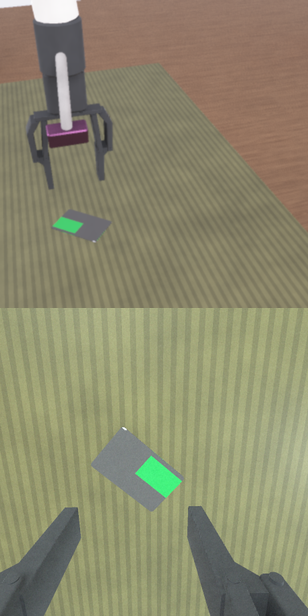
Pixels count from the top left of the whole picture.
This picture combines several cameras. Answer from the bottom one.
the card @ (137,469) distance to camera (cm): 21.4
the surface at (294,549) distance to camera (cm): 25.7
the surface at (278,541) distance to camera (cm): 25.2
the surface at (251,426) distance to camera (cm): 20.8
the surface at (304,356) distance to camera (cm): 19.0
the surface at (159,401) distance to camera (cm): 19.5
